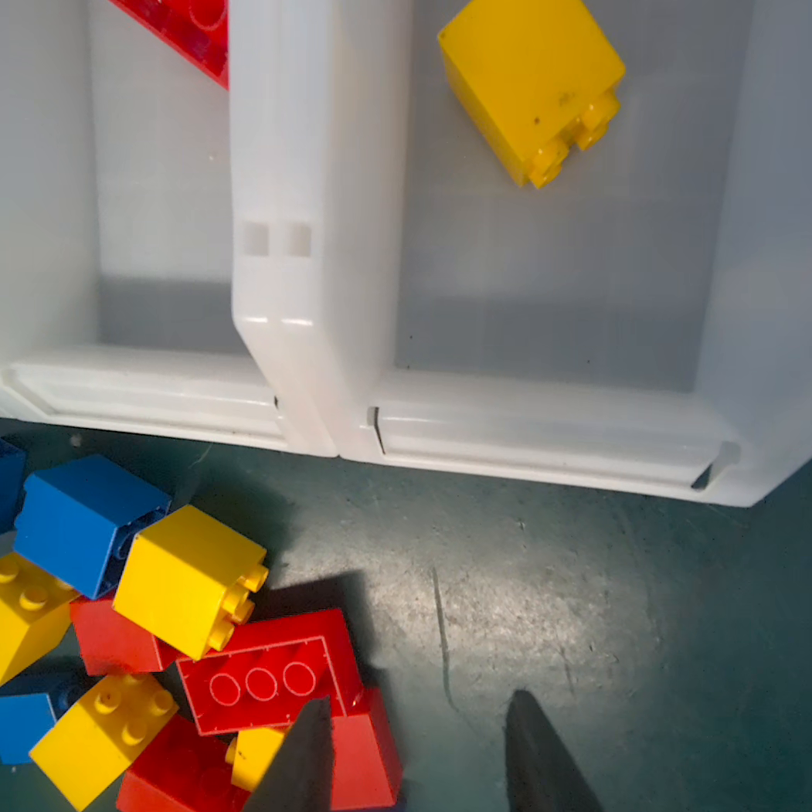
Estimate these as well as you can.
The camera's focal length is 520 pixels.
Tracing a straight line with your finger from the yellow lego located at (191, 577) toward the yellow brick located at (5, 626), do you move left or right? left
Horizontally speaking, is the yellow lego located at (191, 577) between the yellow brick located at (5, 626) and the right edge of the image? yes
